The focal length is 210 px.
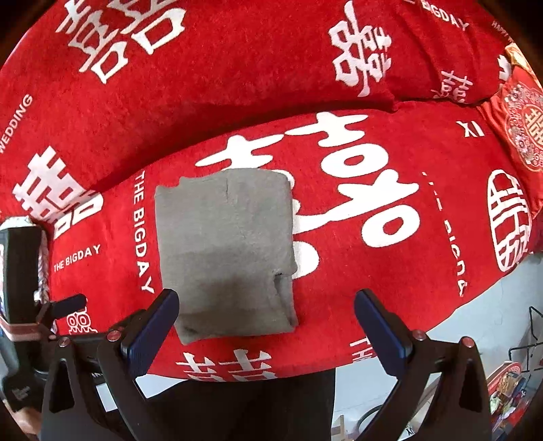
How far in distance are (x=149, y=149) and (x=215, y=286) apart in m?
0.334

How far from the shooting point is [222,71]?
10.50 inches

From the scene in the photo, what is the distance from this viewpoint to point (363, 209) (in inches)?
13.10

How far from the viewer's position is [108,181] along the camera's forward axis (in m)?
0.428

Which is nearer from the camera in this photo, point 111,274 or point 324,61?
point 324,61

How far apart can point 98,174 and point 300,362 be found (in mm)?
621

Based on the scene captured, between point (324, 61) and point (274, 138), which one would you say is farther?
point (274, 138)

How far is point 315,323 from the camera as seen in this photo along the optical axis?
12.12 inches

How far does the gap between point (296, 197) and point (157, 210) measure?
255 millimetres

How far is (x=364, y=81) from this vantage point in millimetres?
317

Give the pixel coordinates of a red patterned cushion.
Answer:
(519, 129)

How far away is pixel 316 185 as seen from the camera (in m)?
0.358

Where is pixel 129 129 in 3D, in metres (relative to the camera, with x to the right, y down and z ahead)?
(-0.279, -0.202, 0.314)

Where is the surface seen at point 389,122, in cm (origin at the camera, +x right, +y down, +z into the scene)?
(28.3, -25.1, 38.0)

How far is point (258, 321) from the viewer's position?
27.2 centimetres

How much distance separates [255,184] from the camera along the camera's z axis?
0.326 meters

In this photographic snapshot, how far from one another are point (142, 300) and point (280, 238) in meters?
0.326
